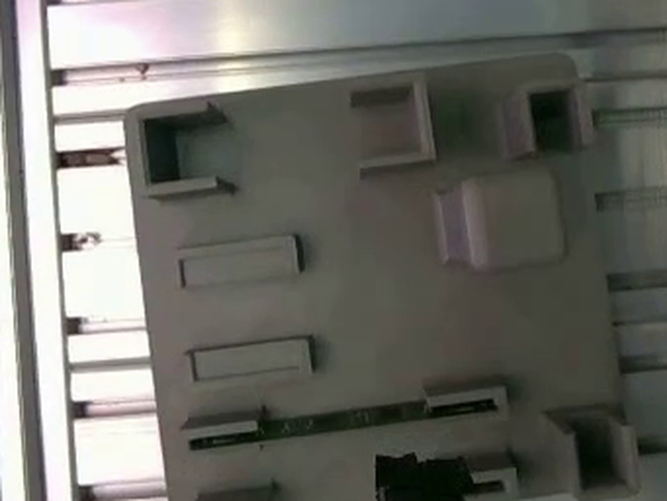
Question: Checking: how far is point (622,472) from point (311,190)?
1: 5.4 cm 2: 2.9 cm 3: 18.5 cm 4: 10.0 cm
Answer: 3: 18.5 cm

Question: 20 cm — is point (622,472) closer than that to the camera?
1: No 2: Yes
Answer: 1: No

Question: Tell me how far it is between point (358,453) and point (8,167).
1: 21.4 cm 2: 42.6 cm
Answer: 1: 21.4 cm

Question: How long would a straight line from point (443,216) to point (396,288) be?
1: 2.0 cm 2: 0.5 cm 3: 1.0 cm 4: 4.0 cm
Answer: 4: 4.0 cm

